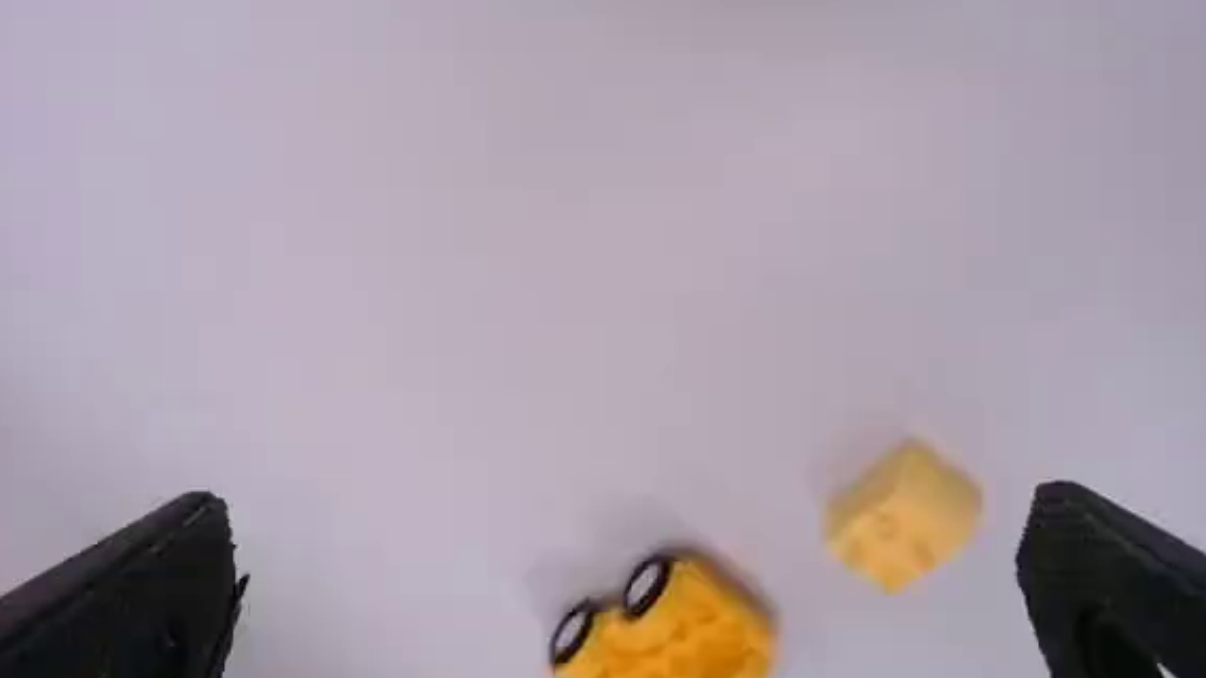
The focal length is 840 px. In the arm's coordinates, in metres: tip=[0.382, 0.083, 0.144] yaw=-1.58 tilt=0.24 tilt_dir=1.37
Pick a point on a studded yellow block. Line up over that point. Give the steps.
Studded yellow block: pixel (903, 520)
Where the gripper would land: (766, 118)
Error right in the image ~ 0.056 m
Error up in the image ~ -0.135 m
Image right, in the arm's axes = (cos(yaw), sin(yaw)) = (cos(-1.58), sin(-1.58)) = (-0.009, -1.000)
Image up, in the arm's axes = (-sin(yaw), cos(yaw)) = (1.000, -0.009)
Move = error right * image right + error up * image up = 0.056 * (-0.009, -1.000) + (-0.135) * (1.000, -0.009) = (-0.136, -0.055) m
Goal = tip + move = (0.382, 0.083) + (-0.136, -0.055) = (0.246, 0.028) m
Distance to move = sqrt((-0.136)**2 + (-0.055)**2) = 0.147 m
Already lined up (within 0.02 m)? 0.147 >= 0.02, so no
